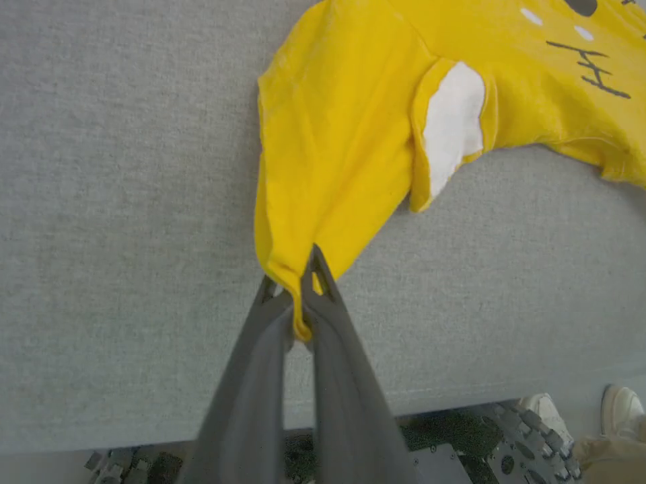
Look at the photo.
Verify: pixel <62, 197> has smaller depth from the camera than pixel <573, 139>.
Yes.
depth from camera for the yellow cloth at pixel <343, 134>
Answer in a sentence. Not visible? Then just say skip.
From where the picture was taken, the yellow cloth at pixel <343, 134> is about 12.8 centimeters away.
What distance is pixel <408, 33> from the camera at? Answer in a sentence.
Pixel <408, 33> lies at roughly 17.6 centimeters from the camera.
